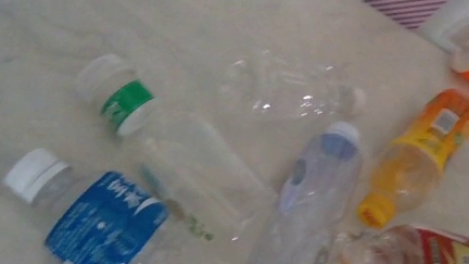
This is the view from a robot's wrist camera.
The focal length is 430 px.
Q: To start with the rightmost of the two items in the image, which should the arm pick up, the blue-capped bottle @ (x=288, y=261) or the orange bottle @ (x=410, y=167)?
A: the orange bottle
Q: Drawing a vertical line through the orange bottle @ (x=410, y=167), how many of the blue-capped bottle @ (x=288, y=261) and the orange bottle @ (x=410, y=167) lie strictly to its right in the picture: one or none?
A: none
